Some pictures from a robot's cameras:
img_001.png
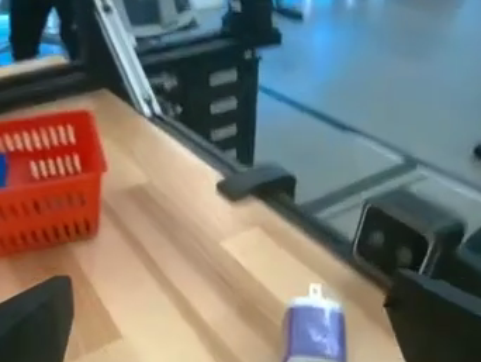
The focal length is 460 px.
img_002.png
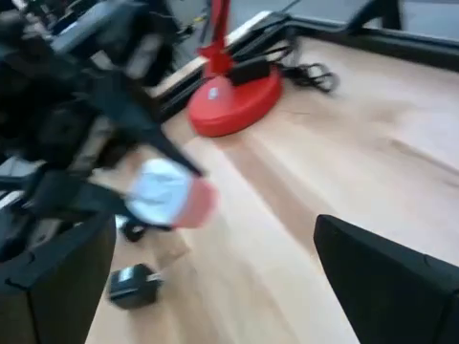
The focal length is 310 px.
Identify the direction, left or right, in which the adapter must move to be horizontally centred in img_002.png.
right
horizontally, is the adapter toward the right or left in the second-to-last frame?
right
